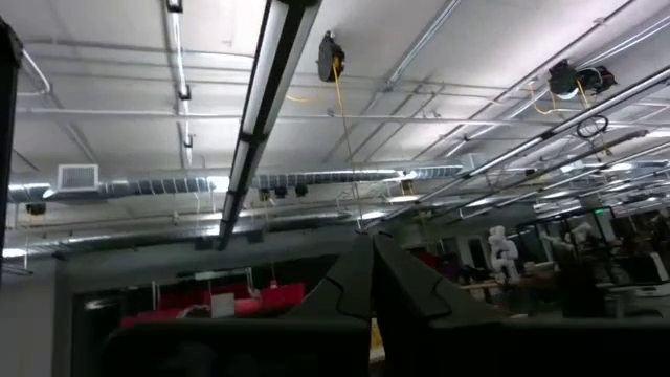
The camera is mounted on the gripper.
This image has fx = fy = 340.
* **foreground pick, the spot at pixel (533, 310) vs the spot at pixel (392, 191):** the spot at pixel (533, 310)
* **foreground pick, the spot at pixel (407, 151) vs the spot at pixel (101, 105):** the spot at pixel (101, 105)
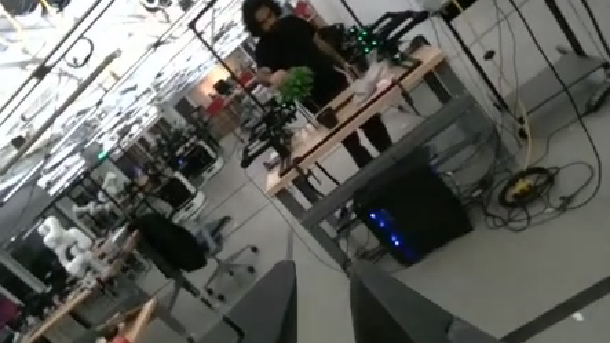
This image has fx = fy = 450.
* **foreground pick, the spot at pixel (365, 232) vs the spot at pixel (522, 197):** the spot at pixel (522, 197)
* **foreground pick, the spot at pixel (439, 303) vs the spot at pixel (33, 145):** the spot at pixel (439, 303)
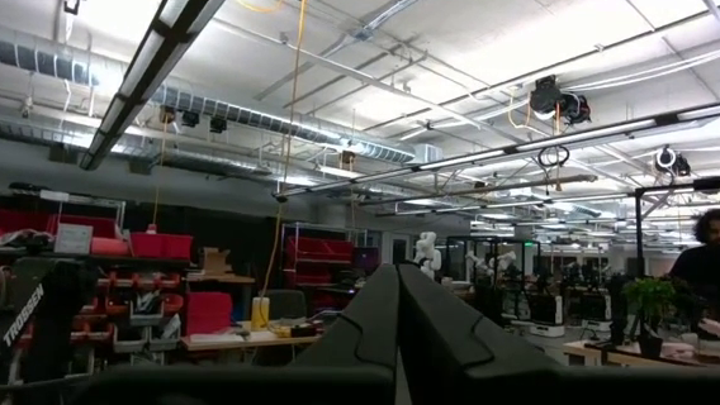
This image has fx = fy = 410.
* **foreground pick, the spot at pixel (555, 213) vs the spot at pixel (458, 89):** the spot at pixel (458, 89)
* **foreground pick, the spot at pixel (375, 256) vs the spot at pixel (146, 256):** the spot at pixel (146, 256)
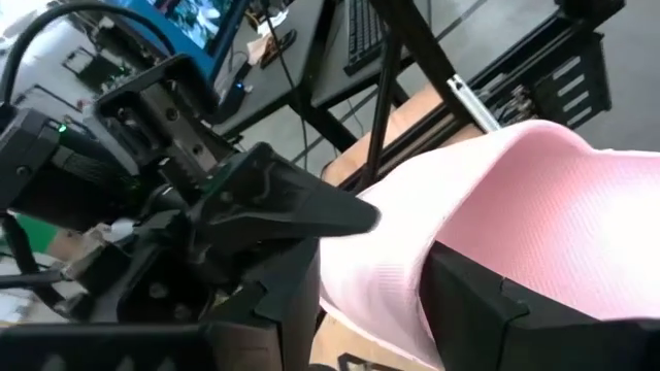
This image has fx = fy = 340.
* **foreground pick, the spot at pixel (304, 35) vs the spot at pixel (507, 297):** the spot at pixel (507, 297)
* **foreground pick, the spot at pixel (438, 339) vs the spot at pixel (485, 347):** the spot at pixel (485, 347)
